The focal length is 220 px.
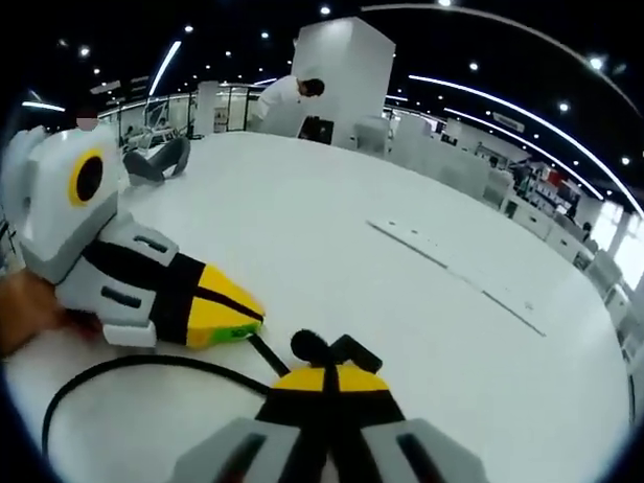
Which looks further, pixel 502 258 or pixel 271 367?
pixel 502 258

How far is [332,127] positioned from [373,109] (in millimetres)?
969

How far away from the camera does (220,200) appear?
1.087 ft

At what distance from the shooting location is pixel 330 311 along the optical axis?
0.555ft

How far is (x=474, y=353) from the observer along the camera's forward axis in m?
0.137

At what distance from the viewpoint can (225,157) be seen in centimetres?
64.0

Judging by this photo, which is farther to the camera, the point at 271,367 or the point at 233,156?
the point at 233,156

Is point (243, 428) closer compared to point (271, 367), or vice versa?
point (243, 428)

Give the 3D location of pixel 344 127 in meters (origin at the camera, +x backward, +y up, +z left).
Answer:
(-2.767, 1.603, -0.300)

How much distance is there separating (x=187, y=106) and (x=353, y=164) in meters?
7.736

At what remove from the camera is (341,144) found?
2878mm

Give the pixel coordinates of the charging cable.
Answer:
(148, 360)

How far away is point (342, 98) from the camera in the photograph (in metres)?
2.487

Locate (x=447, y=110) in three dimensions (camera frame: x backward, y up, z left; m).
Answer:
(-4.825, 3.940, -3.596)

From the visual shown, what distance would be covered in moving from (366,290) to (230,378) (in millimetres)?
138

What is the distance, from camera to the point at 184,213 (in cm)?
28.1

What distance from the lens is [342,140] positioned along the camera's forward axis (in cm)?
286.2

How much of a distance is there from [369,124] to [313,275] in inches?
105.19
